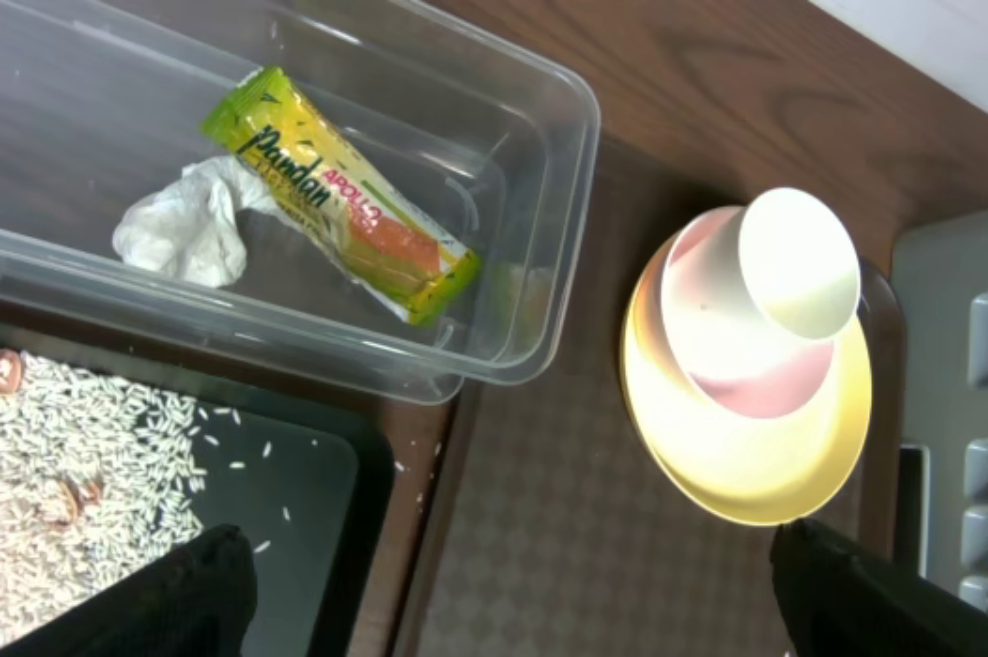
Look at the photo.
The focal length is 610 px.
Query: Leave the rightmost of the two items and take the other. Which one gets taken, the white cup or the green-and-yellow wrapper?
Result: the green-and-yellow wrapper
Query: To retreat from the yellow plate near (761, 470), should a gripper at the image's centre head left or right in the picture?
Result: left
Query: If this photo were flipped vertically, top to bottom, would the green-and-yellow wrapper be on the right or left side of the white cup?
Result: left
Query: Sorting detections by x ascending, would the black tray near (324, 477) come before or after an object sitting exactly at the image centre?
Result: before
